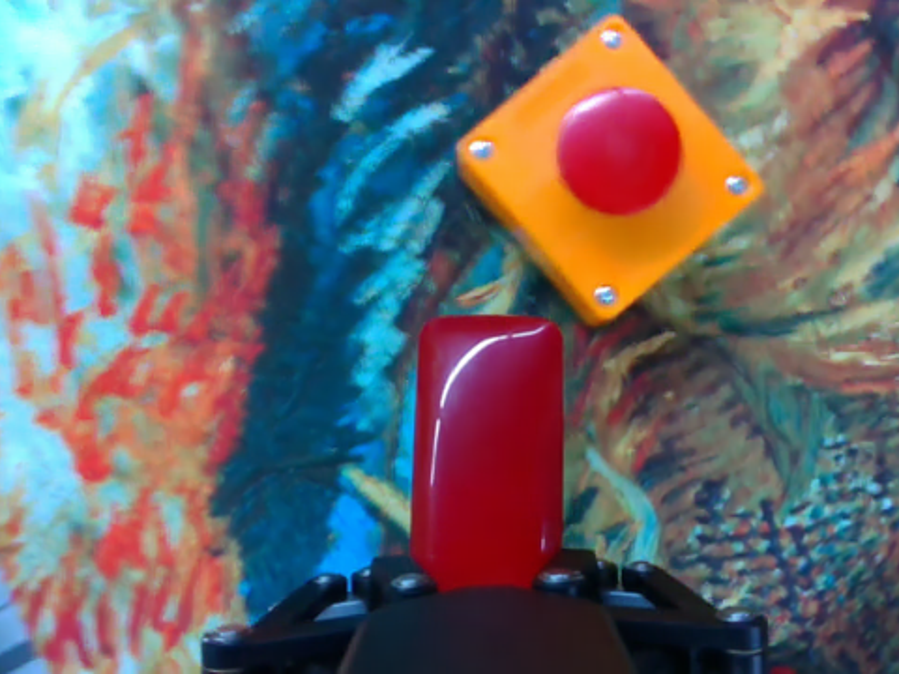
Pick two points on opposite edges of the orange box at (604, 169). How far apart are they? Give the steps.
Real span ≈ 7.9 cm
Edges: (531, 83), (682, 260)
Apparent span = √((682 - 531)² + (260 - 83)²) = 233 px
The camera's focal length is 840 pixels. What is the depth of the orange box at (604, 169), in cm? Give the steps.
Distance = focal length · real span / apparent span = 840 · 7.9 / 233 = 28.5 cm
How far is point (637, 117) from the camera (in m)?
0.26
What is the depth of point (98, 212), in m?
0.35
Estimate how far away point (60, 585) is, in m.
0.34
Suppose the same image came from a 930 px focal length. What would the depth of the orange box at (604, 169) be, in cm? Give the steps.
Distance = focal length · real span / apparent span = 930 · 7.9 / 233 = 31.5 cm
